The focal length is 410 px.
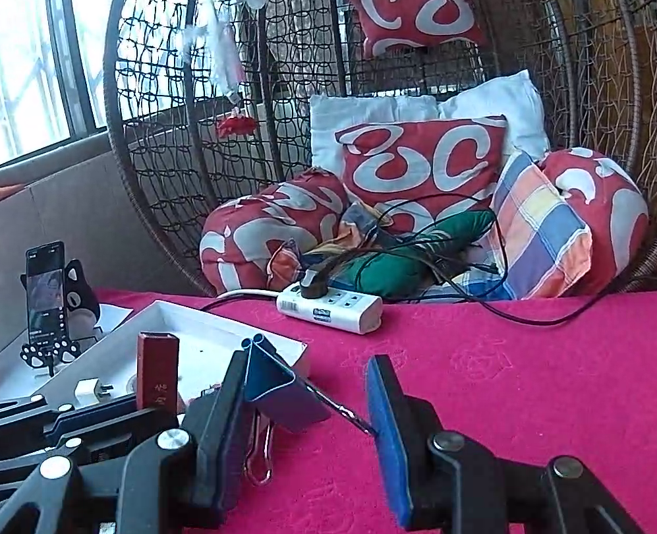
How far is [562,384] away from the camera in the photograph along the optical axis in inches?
12.82

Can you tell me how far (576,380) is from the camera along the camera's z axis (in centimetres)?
32.3

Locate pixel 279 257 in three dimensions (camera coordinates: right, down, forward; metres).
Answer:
(-0.074, -0.014, 0.617)

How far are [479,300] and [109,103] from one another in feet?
2.156

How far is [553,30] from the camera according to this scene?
27.37 inches

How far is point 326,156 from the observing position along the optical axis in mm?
930

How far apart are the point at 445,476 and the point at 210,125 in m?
0.868

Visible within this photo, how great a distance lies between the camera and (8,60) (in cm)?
64.5

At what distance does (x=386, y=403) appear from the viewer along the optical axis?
3.70 inches

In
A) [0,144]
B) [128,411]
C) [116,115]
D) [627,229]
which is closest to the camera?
[128,411]

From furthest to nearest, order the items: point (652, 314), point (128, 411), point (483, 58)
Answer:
1. point (483, 58)
2. point (652, 314)
3. point (128, 411)

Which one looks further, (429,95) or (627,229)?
(429,95)

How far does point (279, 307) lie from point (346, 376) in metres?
0.151

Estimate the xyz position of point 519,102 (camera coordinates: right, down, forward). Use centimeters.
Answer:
(43.1, -36.3, 78.3)

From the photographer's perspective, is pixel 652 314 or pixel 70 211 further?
pixel 70 211

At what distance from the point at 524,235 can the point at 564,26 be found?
53.7cm

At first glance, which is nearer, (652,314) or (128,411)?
(128,411)

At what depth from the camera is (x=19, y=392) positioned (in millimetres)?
431

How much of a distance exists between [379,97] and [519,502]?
3.365ft

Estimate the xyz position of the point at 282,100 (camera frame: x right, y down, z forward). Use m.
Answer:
(-0.115, -0.421, 0.965)

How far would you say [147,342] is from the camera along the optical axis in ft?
0.529

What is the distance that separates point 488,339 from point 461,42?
82.8cm

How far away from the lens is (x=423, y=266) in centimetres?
61.4
